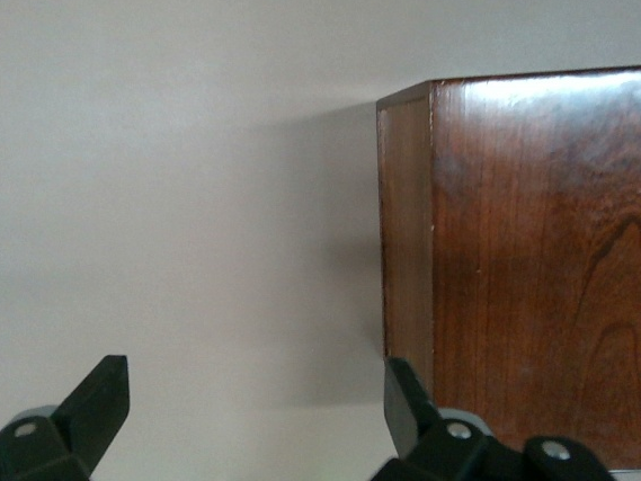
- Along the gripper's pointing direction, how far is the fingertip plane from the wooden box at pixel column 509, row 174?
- 0.180m.
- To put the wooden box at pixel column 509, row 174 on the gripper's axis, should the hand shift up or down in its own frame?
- Up.
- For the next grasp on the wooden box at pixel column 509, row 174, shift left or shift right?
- Right.
